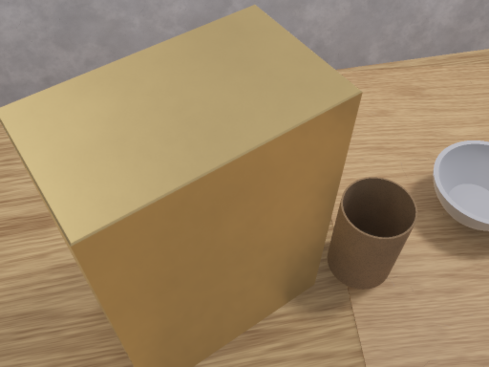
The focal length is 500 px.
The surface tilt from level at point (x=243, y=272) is 90°.
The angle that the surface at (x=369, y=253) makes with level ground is 90°.
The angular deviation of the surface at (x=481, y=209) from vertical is 90°.
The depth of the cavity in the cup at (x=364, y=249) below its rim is 7.5 cm.
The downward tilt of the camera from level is 52°.
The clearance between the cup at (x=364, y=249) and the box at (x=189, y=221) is 1.9 cm.
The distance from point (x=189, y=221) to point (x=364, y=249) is 18.4 cm.
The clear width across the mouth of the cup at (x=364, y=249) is 5.5 cm.
